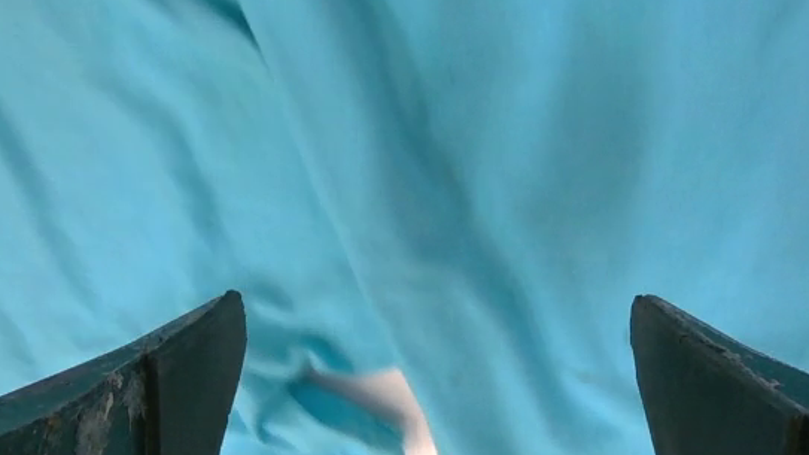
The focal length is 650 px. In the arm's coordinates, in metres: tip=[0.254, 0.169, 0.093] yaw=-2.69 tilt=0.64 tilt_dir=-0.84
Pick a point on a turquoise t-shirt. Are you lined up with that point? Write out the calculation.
Turquoise t-shirt: at (441, 97)
Going straight down, the gripper lands at: (485, 219)
Gap right in the image ≈ -0.014 m
Gap up in the image ≈ 0.041 m
Image right, in the arm's axes = (cos(yaw), sin(yaw)) = (cos(-2.69), sin(-2.69)) = (-0.900, -0.436)
Image up, in the arm's axes = (-sin(yaw), cos(yaw)) = (0.436, -0.900)
Move = gap right × image right + gap up × image up = -0.014 × (-0.900, -0.436) + 0.041 × (0.436, -0.900) = (0.030, -0.031) m
Target = tip + move = (0.254, 0.169) + (0.030, -0.031) = (0.284, 0.138) m
Length of the move = √(0.030² + (-0.031)²) = 0.043 m
Lined up (within 0.02 m)? 0.043 ≥ 0.02, so no
